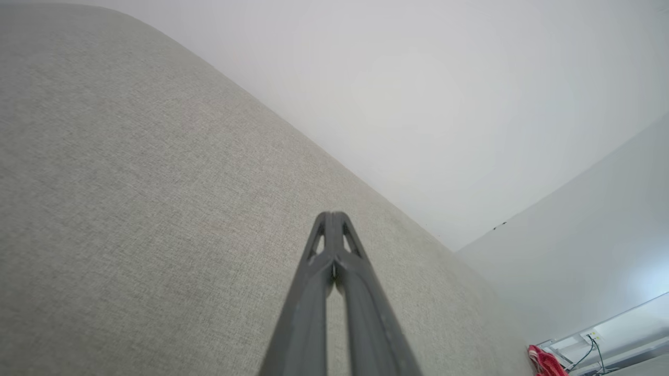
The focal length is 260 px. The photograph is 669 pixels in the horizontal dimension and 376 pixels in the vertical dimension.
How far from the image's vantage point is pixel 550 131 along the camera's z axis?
649mm

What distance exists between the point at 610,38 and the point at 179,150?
0.836 metres

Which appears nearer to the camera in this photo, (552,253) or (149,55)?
(149,55)

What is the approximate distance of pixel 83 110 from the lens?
0.211 meters

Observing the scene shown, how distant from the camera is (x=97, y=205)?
0.559 ft

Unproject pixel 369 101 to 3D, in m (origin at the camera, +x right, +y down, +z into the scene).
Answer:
(0.086, -0.190, 0.622)

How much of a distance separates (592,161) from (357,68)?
0.711 m

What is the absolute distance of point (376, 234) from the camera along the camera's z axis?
375 millimetres

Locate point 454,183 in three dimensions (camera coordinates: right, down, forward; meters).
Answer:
(0.350, 0.012, 0.743)

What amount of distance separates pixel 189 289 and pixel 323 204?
18.8cm

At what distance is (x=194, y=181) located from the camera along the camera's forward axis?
23.3 centimetres

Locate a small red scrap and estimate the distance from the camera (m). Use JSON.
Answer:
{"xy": [546, 362], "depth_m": 0.458}

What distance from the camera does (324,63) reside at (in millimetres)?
579

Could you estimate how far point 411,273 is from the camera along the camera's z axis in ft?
1.212

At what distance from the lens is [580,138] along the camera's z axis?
2.155 feet

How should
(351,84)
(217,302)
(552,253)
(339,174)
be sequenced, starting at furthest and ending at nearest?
1. (552,253)
2. (351,84)
3. (339,174)
4. (217,302)

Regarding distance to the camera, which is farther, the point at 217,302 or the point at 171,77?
the point at 171,77

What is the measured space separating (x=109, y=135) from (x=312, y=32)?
1.506 ft
